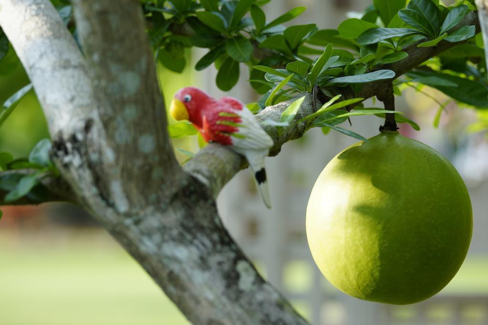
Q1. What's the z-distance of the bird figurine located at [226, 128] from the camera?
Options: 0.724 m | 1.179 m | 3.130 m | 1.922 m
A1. 0.724 m

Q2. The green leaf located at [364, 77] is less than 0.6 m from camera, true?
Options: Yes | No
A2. No

